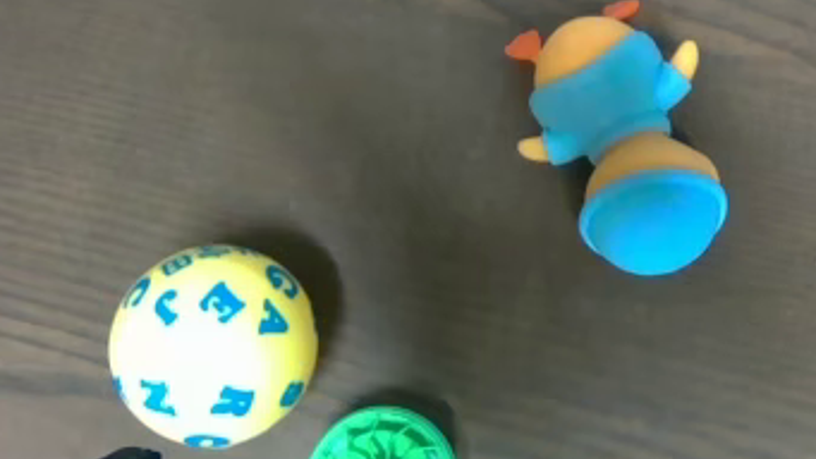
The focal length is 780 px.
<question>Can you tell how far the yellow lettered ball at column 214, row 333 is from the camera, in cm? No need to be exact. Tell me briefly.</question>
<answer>The camera is 23 cm from the yellow lettered ball at column 214, row 333.</answer>
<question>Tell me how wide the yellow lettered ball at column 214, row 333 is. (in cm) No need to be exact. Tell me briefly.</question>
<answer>I'd estimate 6 cm.</answer>
